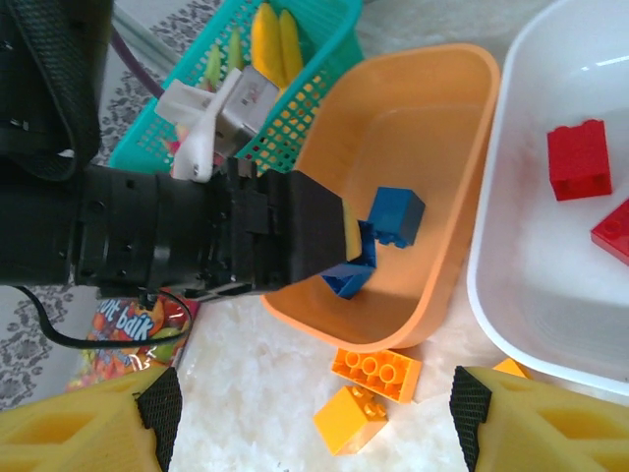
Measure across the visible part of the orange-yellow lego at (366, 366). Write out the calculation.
Real size: about 6.7 cm
Edges: (336, 355), (416, 384)
Size in the image = sqrt((416 - 336)^2 + (384 - 355)^2) = 85 px
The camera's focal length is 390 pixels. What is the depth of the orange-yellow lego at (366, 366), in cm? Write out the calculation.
Distance = focal length * real size / size in the image = 390 * 6.7 / 85 = 30.7 cm
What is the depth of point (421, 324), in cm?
24.3
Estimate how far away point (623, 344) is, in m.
0.221
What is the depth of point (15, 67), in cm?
12.1
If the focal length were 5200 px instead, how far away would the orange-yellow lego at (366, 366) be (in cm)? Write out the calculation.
Distance = focal length * real size / size in the image = 5200 * 6.7 / 85 = 409.9 cm
